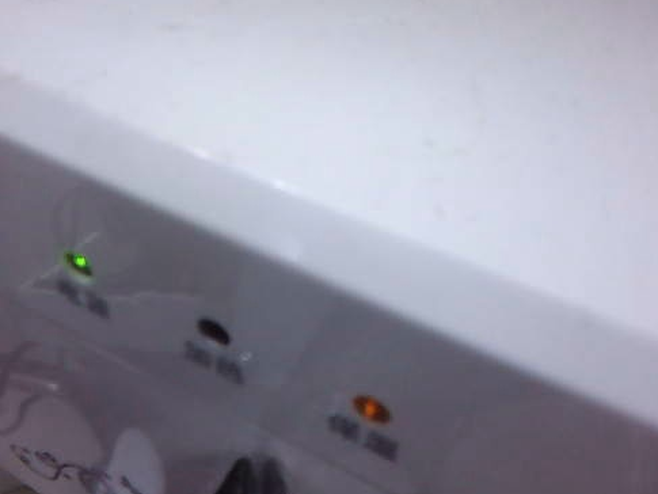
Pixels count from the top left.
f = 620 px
Prompt: which is nearer, the surface at (41, 45) or the surface at (7, 466)
Response: The surface at (41, 45)

Prompt: Is the distance from the camera to the surface at (617, 212) smaller than the distance from the camera to the surface at (153, 428)? Return a boolean.
Response: True

Prompt: Estimate the distance from the camera to the surface at (400, 399).
Response: About 7.6 cm

Prompt: Estimate, in the real 3D scene, the distance from the surface at (103, 187) to the surface at (388, 130).
Response: About 3.8 cm

Prompt: What is the distance between the surface at (153, 428) and the surface at (7, 466), measured point to point?
Response: About 10.6 cm

Prompt: Please report the distance between the lens and the surface at (103, 187).
Response: About 7.8 cm

Prompt: Estimate the distance that separates the surface at (617, 212) and the surface at (400, 399).
Response: About 3.4 cm

Prompt: What's the distance to the surface at (388, 130) from the camera position?
Response: About 8.1 cm

